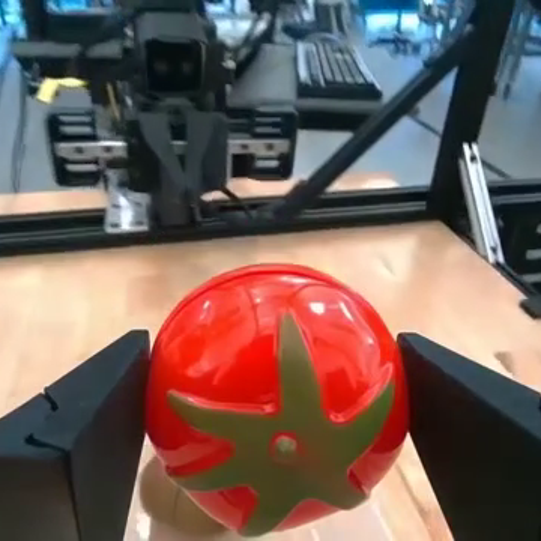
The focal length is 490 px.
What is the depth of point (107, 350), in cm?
9.4
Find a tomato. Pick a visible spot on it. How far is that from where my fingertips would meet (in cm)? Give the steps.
Where the fingertips would meet: at (285, 360), depth ~ 11.0 cm
Tomato: at (277, 415), depth ~ 8.4 cm
Ahead = object depth - fingertip depth = 8.4 - 11.0 = -2.6 cm
Right of the fingertips ~ -0.4 cm
Down from the fingertips ~ 0.5 cm
Total distance = sqrt(ahead**2 + right**2 + down**2) = sqrt((-2.6)**2 + (-0.4)**2 + 0.5**2) = 2.7 cm
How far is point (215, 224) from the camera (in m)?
0.606
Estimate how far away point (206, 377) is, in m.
0.087
